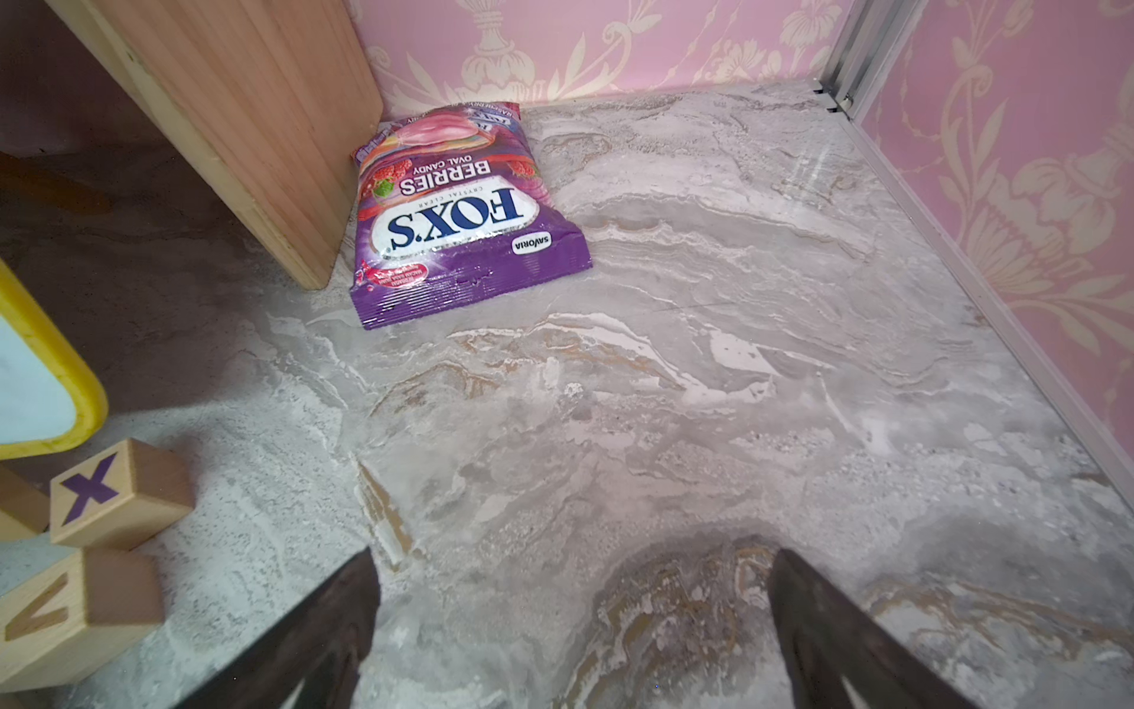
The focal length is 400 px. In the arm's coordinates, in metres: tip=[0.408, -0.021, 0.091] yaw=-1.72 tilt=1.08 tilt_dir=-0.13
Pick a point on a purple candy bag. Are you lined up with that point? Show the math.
Purple candy bag: pixel (455, 215)
Where the gripper would land if lowered straight down: (575, 604)
Offset right in the image ≈ -0.067 m
Offset up in the image ≈ 0.176 m
Image right, in the arm's axes = (cos(yaw), sin(yaw)) = (cos(-1.72), sin(-1.72)) = (-0.149, -0.989)
Image up, in the arm's axes = (-sin(yaw), cos(yaw)) = (0.989, -0.149)
Move = offset right × image right + offset up × image up = -0.067 × (-0.149, -0.989) + 0.176 × (0.989, -0.149) = (0.184, 0.040) m
Target = tip + move = (0.408, -0.021) + (0.184, 0.040) = (0.592, 0.019) m
Distance to move = √(0.184² + 0.040²) = 0.188 m
Lined up (within 0.02 m)? 0.188 ≥ 0.02, so no
